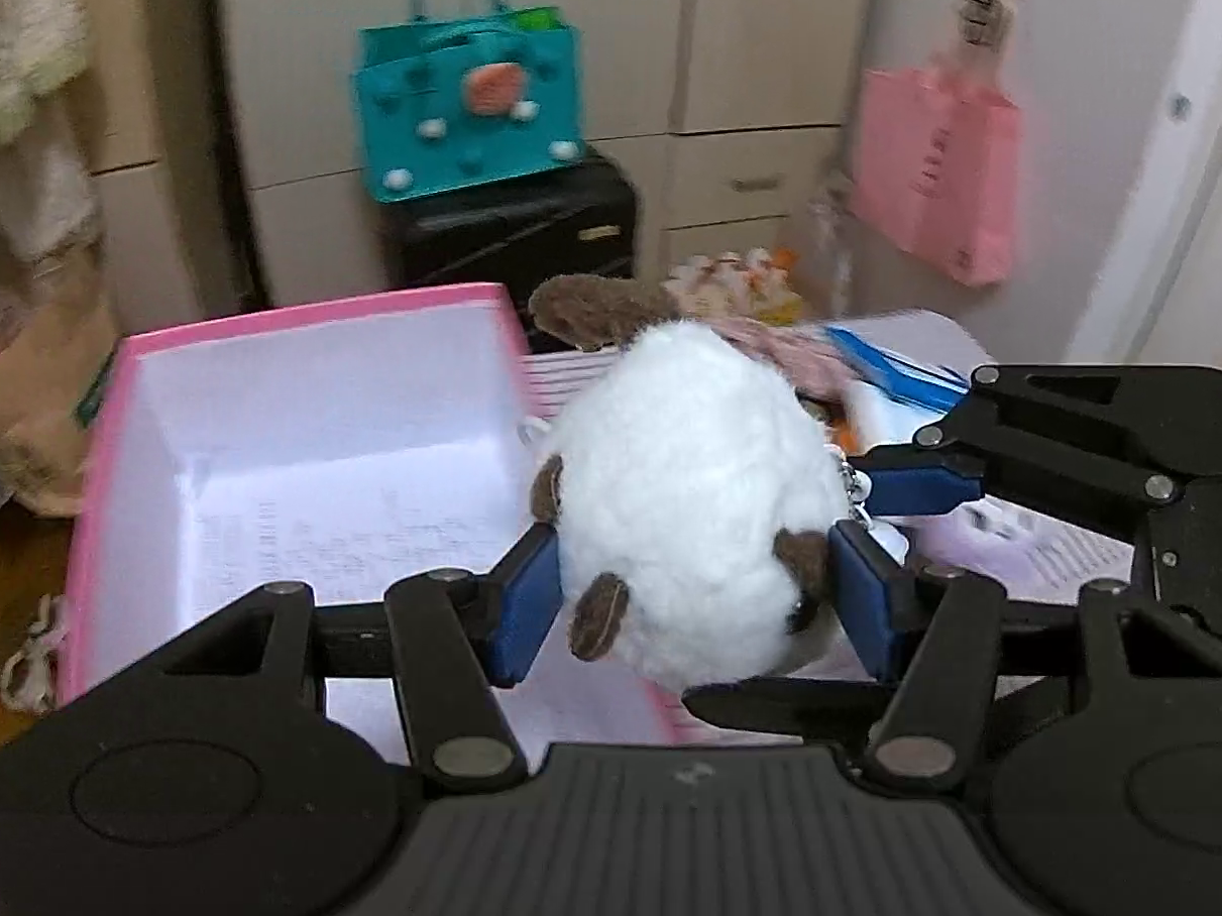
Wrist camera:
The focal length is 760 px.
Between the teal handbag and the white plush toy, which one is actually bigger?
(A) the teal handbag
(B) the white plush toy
A
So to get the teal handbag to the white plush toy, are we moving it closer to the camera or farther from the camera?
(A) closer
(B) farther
A
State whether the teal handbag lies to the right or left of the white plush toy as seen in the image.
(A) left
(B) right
A
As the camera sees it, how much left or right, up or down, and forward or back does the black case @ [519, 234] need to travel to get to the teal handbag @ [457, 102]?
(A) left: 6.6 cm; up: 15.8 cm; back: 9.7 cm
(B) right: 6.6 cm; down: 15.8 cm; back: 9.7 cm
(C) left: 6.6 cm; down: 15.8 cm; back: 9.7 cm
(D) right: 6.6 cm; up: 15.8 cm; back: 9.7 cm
A
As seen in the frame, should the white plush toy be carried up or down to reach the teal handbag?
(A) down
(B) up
B
